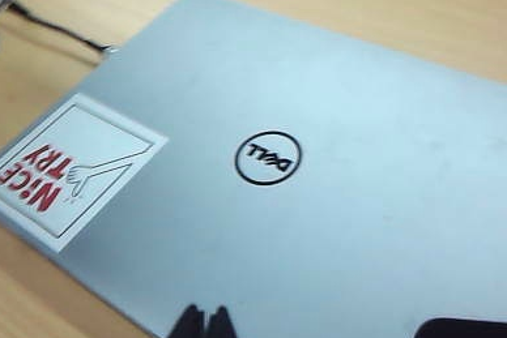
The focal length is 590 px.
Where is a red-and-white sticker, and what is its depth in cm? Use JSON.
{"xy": [76, 161], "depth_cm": 36.9}
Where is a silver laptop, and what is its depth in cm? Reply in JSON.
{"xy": [340, 188], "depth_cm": 32.4}
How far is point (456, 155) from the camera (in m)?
0.326
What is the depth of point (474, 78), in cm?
36.3
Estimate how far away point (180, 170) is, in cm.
35.1
